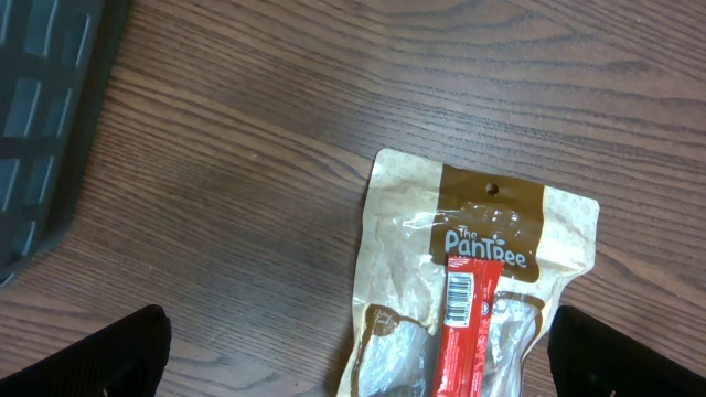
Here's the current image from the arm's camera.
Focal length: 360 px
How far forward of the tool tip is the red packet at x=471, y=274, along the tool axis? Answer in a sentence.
Only counting the approach direction, the red packet at x=471, y=274 is forward of the fingertip plane by 10 cm.
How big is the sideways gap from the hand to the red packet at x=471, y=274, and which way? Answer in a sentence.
Lining my fingers up with the red packet at x=471, y=274 takes a sideways move of 7 cm to the right.
